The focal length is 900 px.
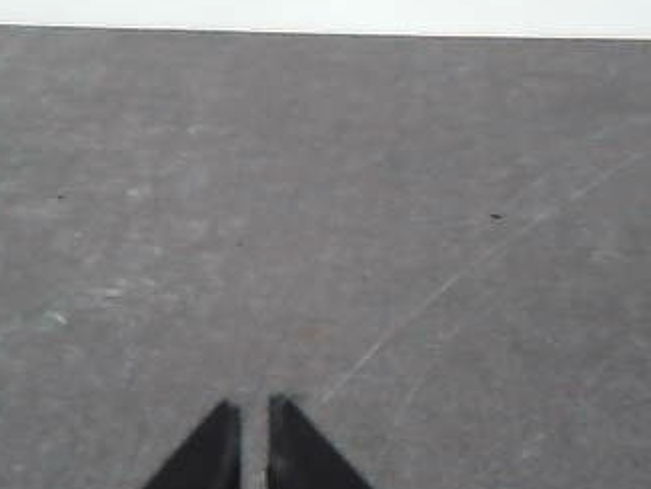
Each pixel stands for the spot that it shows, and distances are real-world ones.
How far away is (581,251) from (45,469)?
0.872ft

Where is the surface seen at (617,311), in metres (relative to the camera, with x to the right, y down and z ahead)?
(0.123, 0.028, 0.398)

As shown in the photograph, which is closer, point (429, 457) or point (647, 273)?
point (429, 457)

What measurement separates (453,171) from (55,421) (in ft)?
0.90

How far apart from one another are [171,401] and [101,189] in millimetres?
179

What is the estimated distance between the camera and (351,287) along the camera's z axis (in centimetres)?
40.6

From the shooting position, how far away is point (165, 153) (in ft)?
1.71

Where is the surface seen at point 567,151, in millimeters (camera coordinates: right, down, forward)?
(140, -54, 537)

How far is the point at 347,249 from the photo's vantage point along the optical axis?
43.3 centimetres

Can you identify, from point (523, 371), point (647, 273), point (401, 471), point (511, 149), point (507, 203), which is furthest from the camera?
point (511, 149)

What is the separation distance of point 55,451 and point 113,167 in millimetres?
225

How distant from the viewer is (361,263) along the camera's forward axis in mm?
423

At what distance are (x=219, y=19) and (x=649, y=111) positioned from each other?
12.89 inches

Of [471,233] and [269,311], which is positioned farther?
[471,233]

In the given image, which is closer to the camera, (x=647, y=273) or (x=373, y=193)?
(x=647, y=273)

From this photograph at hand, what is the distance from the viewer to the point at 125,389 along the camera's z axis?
0.34m

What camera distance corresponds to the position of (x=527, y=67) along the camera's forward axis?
660 mm

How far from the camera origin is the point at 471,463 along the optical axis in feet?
1.04

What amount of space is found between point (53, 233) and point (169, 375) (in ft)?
0.42

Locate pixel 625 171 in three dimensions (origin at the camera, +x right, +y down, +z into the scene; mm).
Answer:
(165, -41, 517)

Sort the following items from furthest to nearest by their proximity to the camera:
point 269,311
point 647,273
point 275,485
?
point 647,273 → point 269,311 → point 275,485

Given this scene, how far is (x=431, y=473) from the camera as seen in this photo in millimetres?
311

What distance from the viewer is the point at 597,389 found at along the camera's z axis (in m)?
0.35
